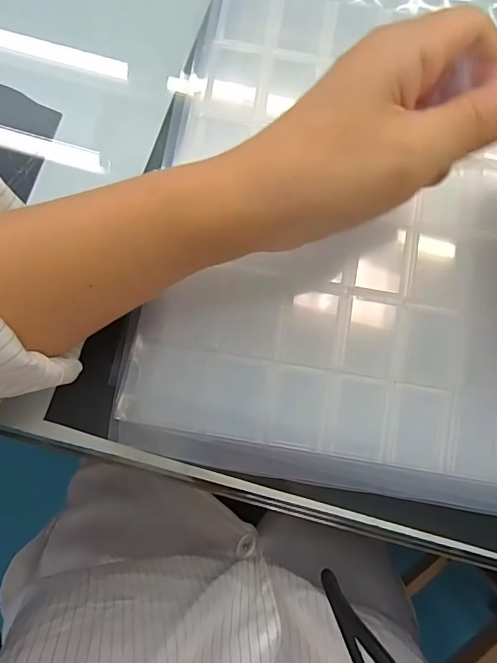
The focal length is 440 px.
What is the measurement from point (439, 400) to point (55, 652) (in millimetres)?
224

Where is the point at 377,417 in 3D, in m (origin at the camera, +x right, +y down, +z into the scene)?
(0.065, 0.043, 0.224)

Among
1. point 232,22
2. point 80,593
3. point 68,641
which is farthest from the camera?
point 80,593

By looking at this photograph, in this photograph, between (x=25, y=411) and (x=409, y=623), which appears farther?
(x=409, y=623)

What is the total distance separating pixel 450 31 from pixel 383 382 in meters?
0.149

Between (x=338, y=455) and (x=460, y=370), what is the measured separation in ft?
0.254

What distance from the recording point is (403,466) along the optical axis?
223 millimetres

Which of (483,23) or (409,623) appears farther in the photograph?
(409,623)

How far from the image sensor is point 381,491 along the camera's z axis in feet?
0.738

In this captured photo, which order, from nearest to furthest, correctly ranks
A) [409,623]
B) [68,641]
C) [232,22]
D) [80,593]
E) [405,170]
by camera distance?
[405,170]
[68,641]
[232,22]
[80,593]
[409,623]

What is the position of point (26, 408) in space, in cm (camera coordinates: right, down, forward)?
(-11.5, 4.0, 23.1)

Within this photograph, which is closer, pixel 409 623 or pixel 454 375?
pixel 454 375

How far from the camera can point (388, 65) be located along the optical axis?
0.495ft

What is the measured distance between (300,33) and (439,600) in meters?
1.136

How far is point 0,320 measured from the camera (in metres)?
0.160

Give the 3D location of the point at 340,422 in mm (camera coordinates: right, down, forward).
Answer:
(46, 45, 223)

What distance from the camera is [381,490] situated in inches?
8.86

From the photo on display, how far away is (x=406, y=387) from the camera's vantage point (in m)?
0.225

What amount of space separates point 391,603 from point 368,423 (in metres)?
0.317

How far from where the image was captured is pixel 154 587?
0.931ft

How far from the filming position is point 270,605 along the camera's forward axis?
258 mm

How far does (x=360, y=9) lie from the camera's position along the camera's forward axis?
0.249m

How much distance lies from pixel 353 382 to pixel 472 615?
1031 millimetres
